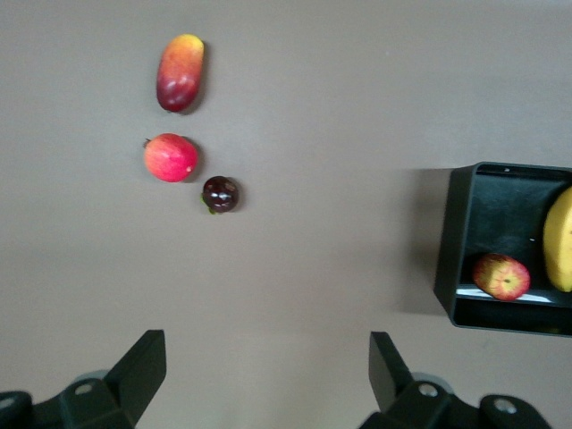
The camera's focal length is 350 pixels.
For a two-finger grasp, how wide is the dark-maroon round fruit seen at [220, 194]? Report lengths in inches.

2.3

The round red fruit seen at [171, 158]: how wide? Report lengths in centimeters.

8.3

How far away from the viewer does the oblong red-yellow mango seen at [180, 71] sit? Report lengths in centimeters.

52.5

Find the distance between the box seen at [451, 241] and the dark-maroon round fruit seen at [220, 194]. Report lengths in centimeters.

36.9

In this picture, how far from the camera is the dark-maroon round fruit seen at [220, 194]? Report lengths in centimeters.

55.2

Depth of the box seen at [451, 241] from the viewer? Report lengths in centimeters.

53.4

